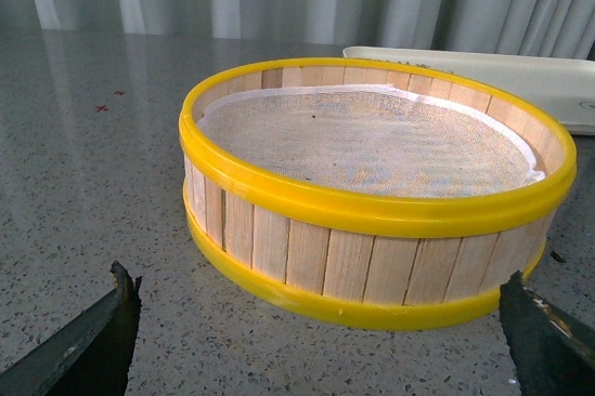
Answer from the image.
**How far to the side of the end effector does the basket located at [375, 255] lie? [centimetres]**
Right: 3.1 centimetres

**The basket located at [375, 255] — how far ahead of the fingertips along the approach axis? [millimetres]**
64 millimetres

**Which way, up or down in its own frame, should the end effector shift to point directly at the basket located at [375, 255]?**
Down

